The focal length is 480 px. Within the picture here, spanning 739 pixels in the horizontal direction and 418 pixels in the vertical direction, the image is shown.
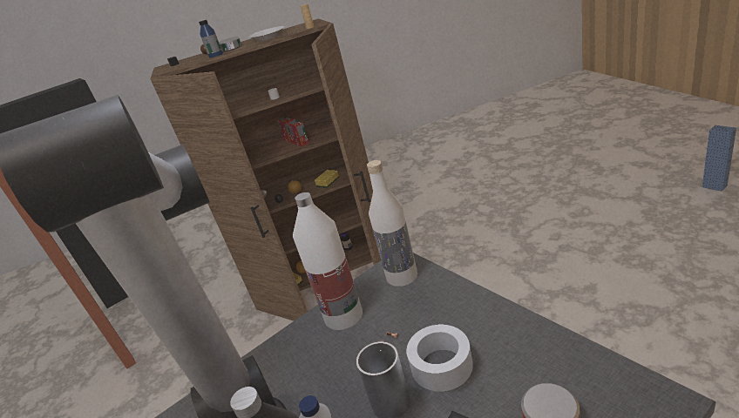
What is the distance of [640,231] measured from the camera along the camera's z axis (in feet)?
7.029

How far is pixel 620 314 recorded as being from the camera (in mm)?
1775

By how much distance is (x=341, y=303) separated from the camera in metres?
1.010

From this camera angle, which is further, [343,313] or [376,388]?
[343,313]

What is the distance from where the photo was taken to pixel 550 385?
0.775 meters

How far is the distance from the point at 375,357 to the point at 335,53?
1301 mm

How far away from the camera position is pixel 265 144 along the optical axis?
2.185 metres

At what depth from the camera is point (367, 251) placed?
8.094 feet

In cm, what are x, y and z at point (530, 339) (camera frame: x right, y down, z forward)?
(30.0, 24.3, 90.6)

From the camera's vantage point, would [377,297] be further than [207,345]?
Yes

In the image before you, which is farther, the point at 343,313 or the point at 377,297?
the point at 377,297

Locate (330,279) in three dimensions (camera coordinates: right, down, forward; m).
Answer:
(-0.078, 0.141, 0.976)

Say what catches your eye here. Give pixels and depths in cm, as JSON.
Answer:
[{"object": "bottle", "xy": [326, 265], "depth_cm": 95.9}, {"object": "mug", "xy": [386, 383], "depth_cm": 78.3}]

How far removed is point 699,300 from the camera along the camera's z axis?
175.1 cm

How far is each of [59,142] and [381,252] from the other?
74.7 centimetres

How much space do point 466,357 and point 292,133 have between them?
1.448 m

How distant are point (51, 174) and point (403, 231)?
0.731 m

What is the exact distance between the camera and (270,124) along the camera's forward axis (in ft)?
7.123
